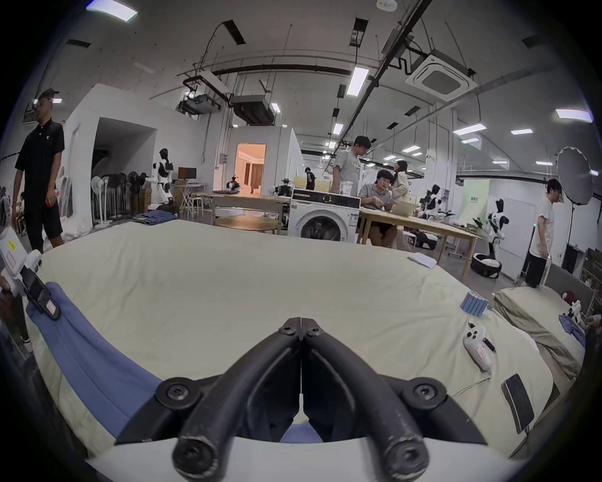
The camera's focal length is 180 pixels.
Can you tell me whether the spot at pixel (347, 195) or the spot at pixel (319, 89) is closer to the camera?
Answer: The spot at pixel (347, 195).
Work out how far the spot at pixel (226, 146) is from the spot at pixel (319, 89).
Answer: 13.7 ft.
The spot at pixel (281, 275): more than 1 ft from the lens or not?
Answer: Yep.
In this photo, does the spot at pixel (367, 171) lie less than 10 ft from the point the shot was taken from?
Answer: Nope.
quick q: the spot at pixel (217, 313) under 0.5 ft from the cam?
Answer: Nope.
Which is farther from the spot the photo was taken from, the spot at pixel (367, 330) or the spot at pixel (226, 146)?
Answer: The spot at pixel (226, 146).
